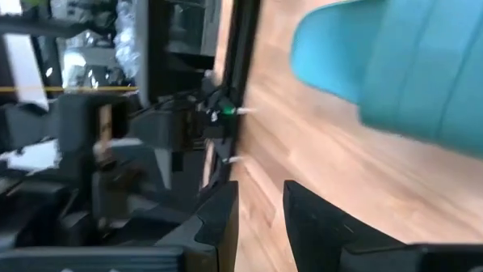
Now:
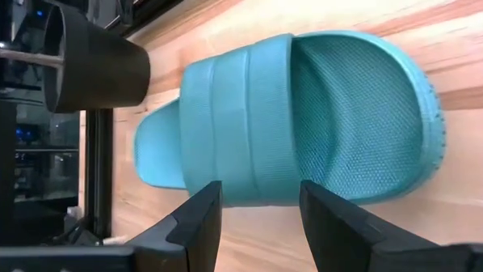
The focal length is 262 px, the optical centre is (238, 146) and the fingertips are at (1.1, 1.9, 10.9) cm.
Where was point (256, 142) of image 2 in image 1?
[461, 90]
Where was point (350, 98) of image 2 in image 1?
out of view
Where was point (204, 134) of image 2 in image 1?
[399, 62]
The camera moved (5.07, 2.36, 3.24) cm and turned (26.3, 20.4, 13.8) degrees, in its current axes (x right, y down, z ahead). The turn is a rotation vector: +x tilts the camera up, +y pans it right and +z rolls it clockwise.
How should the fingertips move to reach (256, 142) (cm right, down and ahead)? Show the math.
In image 1: (461, 90)
Lens distortion: small
Corrected for the turn = (461, 90) rotated by (-26.3, -20.4, -13.8) degrees = (328, 180)
Parallax in x = 328 - 256 = 72 px
Pixels from centre = 328 - 238 = 90 px
Depth = (focal length * move right - pixels from centre * move ahead) / parallax = (262 * 5.07 - 90 * 3.24) / 72 = (1328.34 - 291.6) / 72 = 1036.74 / 72 = 14.4 cm
Right of the camera = (x - centre x) * depth / focal length = (256 - 238) * 14.4 / 262 = 1.0 cm
Down from the camera = (y - centre y) * depth / focal length = (142 - 146) * 14.4 / 262 = -0.2 cm
Offset = (right, down, depth) - fingertips = (1.0, -0.2, 14.4) - (1.1, 1.9, 10.9) = (-0.1, -2.1, 3.5) cm
Between the fingers? no
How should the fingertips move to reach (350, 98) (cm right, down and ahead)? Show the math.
In image 1: out of view, so can't triangulate
Depth ≈ 13.6 cm
Right of the camera = (x - centre x) * depth / focal length = (350 - 238) * 13.6 / 262 = 5.8 cm
Down from the camera = (y - centre y) * depth / focal length = (98 - 146) * 13.6 / 262 = -2.5 cm
Offset = (right, down, depth) - fingertips = (5.8, -2.5, 13.6) - (1.1, 1.9, 10.9) = (4.7, -4.4, 2.7) cm
Between the fingers? no
